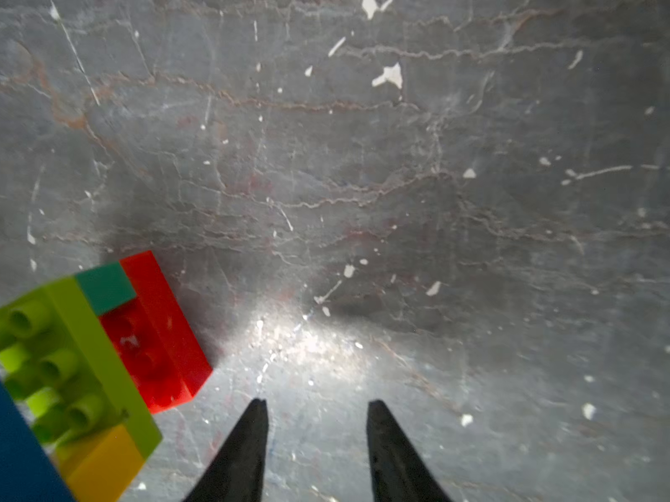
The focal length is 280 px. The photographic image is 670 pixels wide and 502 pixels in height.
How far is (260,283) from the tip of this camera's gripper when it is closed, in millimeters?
58

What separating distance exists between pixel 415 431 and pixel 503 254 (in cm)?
7.6

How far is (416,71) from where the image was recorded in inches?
4.21

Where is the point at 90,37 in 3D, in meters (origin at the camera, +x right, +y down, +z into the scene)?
(-0.101, -0.082, 0.111)

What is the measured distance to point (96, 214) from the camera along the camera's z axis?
126 mm

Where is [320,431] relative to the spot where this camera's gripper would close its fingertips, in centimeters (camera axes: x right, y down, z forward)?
(-0.4, 3.3, 4.5)

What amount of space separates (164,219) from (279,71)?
7.8 centimetres

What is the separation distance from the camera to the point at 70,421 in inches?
3.33

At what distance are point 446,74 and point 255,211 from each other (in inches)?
3.52

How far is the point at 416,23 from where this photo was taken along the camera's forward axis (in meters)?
0.104

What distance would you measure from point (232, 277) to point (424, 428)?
11.2 centimetres

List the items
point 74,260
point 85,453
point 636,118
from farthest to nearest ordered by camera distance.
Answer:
point 74,260 > point 636,118 > point 85,453

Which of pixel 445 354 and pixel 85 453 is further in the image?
pixel 445 354

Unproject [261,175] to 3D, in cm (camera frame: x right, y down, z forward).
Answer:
(-3.1, -3.0, 11.8)

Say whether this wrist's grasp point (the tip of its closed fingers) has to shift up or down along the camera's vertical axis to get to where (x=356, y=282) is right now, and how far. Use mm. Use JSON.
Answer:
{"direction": "up", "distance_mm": 38}

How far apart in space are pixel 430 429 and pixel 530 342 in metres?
0.058

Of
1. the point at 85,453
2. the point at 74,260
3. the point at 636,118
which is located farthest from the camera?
the point at 74,260

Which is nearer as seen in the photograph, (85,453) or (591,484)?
(85,453)

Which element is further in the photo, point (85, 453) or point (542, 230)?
point (542, 230)

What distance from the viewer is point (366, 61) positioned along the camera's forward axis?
107 mm

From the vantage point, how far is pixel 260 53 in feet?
0.357

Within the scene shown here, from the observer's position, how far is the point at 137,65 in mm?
112

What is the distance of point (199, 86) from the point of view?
4.43 inches

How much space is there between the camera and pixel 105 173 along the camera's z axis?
0.400 feet

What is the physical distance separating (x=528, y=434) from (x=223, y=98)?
0.631ft

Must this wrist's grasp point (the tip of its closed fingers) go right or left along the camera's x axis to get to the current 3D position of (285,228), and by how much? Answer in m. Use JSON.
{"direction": "left", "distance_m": 0.018}

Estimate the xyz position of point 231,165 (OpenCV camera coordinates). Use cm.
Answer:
(-4.4, -3.4, 11.8)
